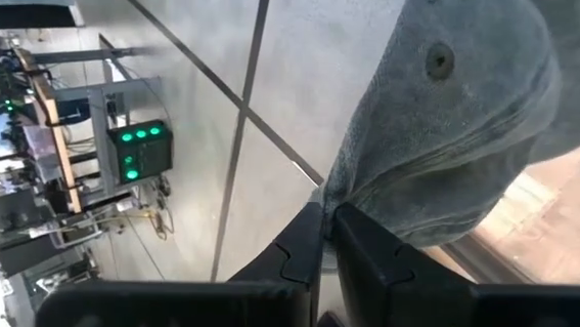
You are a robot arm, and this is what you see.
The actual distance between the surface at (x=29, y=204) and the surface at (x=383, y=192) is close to 13.0 feet.
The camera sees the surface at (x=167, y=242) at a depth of 13.0 feet.
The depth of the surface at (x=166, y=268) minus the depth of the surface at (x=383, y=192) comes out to 13.9 feet.
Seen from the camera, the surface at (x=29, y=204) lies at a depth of 10.4 feet.
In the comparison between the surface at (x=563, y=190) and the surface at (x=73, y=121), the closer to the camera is the surface at (x=563, y=190).
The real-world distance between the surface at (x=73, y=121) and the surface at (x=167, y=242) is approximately 6.3 feet.
